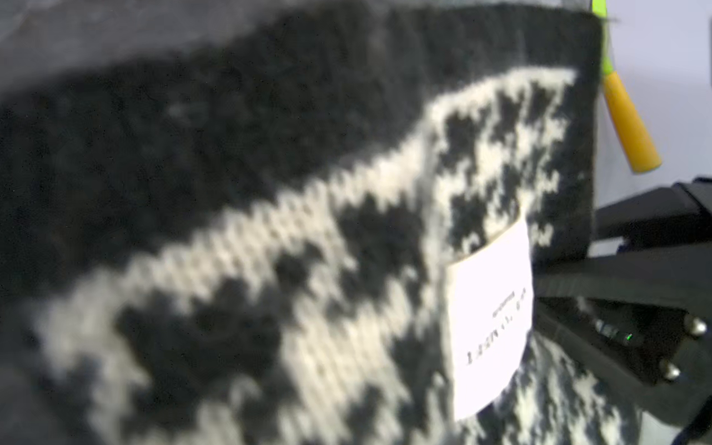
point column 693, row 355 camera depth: 13.6 centimeters
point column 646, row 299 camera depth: 13.4 centimeters
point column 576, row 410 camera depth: 18.9 centimeters
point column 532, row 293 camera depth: 14.9 centimeters
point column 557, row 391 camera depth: 17.7 centimeters
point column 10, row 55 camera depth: 6.4 centimeters
